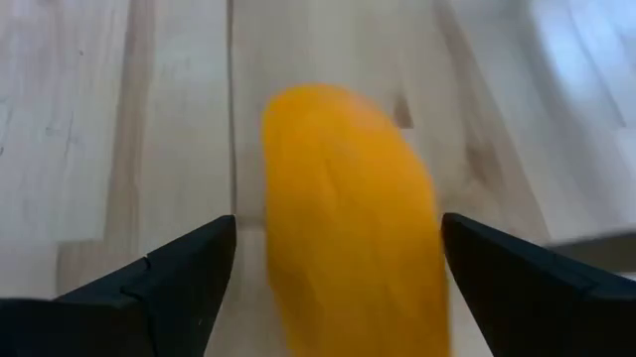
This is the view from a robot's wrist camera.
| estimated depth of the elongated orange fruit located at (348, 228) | 8.7 centimetres. |
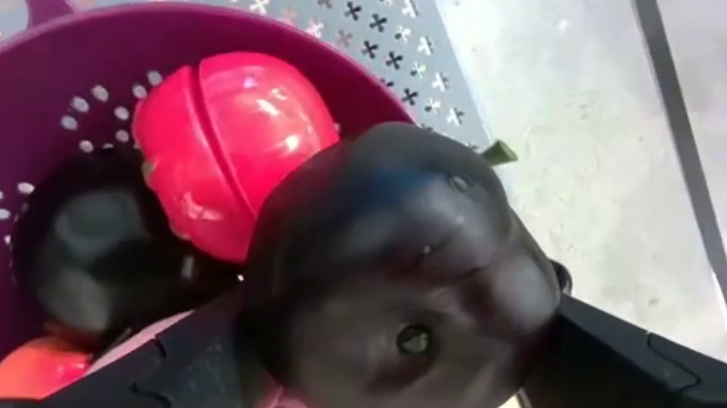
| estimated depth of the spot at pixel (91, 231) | 11.7 centimetres. |
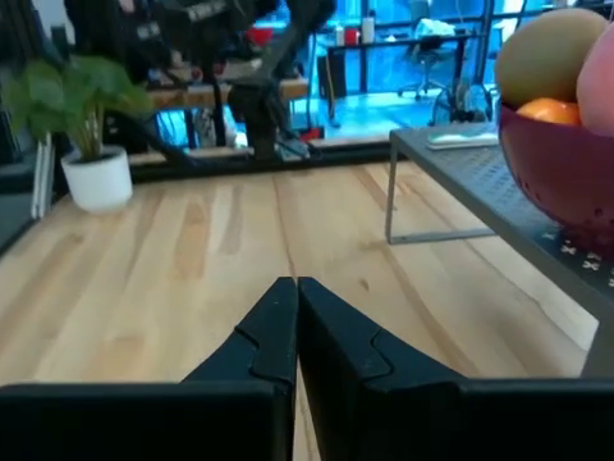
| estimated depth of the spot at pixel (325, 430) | 7.9 centimetres. |
